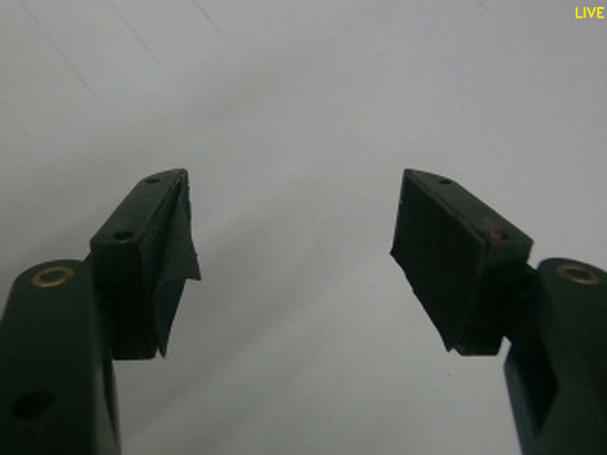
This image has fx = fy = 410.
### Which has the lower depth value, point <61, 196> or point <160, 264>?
Between point <61, 196> and point <160, 264>, the lens is nearest to point <160, 264>.

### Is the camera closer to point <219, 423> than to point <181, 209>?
no

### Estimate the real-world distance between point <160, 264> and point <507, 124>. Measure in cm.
The estimated distance from point <507, 124> to point <160, 264> is 18.1 cm.

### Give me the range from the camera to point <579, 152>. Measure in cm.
Measured from the camera, point <579, 152> is 20.7 cm away.

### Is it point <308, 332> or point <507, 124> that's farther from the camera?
Between point <308, 332> and point <507, 124>, the object deeper in the scene is point <507, 124>.

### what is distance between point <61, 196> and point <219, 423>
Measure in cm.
The real-world distance between point <61, 196> and point <219, 423> is approximately 10.5 cm.

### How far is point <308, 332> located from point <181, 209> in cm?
The distance of point <308, 332> from point <181, 209> is about 8.0 cm.

